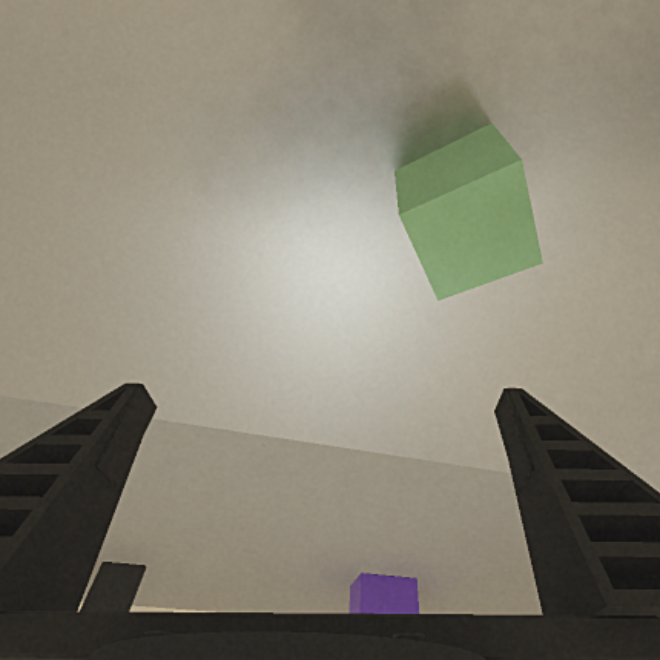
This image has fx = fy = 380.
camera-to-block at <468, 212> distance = 103 mm
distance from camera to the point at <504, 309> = 164 mm
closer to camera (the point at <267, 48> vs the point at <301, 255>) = The point at <267, 48>
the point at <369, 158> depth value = 129 mm
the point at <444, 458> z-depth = 253 mm
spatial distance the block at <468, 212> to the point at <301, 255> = 73 mm
